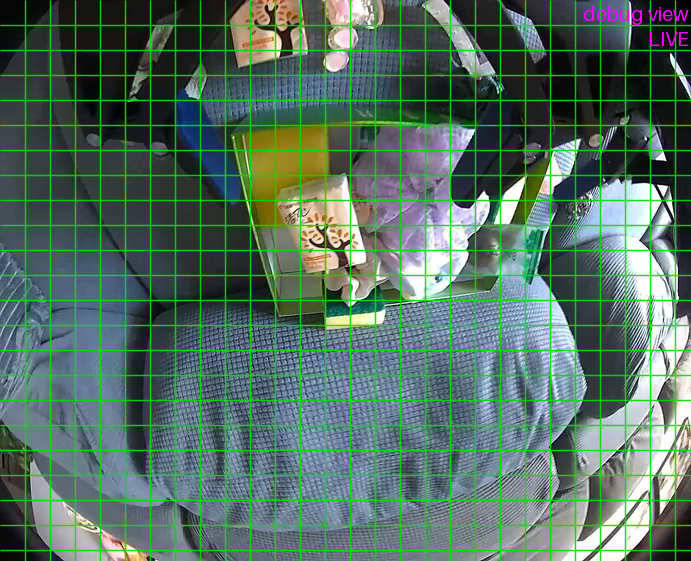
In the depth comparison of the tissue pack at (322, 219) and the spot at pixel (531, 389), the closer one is the tissue pack at (322, 219).
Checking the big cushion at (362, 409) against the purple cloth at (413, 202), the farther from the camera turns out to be the big cushion.
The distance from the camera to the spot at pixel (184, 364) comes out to 27cm.
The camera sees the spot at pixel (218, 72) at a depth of 15cm.
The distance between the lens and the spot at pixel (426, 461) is 24cm.
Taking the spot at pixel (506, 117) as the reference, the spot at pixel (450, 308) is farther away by 24cm.
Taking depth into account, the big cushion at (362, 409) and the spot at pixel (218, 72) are 34cm apart.
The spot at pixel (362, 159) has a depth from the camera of 19cm.
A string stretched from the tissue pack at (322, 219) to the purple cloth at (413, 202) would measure 7cm.
